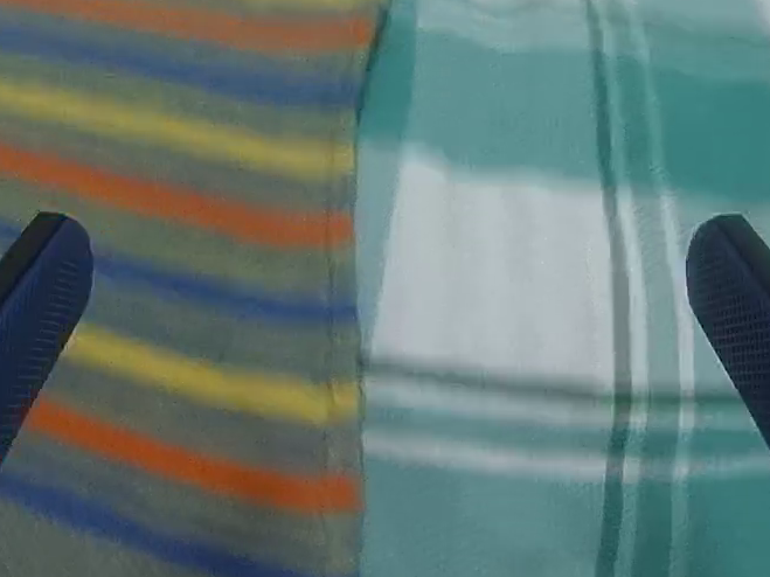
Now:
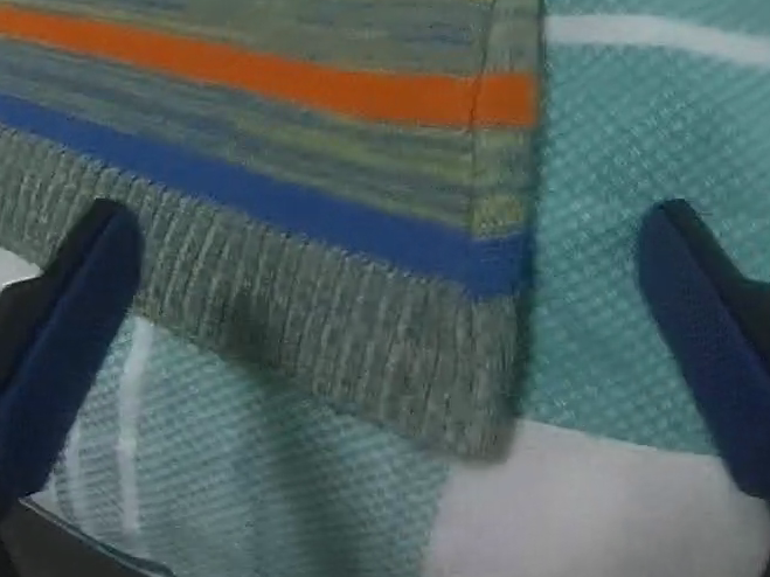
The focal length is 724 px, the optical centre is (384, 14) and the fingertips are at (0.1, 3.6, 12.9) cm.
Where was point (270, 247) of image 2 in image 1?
out of view
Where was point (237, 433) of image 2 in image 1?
out of view
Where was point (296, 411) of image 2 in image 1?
out of view
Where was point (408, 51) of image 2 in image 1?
[269, 456]
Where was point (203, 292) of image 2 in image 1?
out of view
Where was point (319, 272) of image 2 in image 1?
out of view
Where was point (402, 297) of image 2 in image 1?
out of view
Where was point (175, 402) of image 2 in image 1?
out of view
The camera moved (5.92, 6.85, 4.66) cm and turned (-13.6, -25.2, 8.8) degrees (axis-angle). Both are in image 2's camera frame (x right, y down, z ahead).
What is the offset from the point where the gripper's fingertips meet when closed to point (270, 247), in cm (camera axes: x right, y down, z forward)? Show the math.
Match in image 1: out of view, so can't triangulate
Depth ≈ 12.8 cm
Right of the camera ≈ -2.1 cm
Down from the camera ≈ 4.3 cm
Offset = (right, down, depth) - fingertips = (-2.1, 4.3, 12.8) - (0.1, 3.6, 12.9) = (-2.2, 0.7, -0.1) cm
Is that point where the fingertips would close? maybe
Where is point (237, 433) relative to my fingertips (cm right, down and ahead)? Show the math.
Match in image 1: out of view, so can't triangulate
Depth ≈ 11.1 cm
Right of the camera ≈ -2.6 cm
Down from the camera ≈ 7.4 cm
Offset = (right, down, depth) - fingertips = (-2.6, 7.4, 11.1) - (0.1, 3.6, 12.9) = (-2.7, 3.8, -1.8) cm
Is that point where the fingertips would close? no
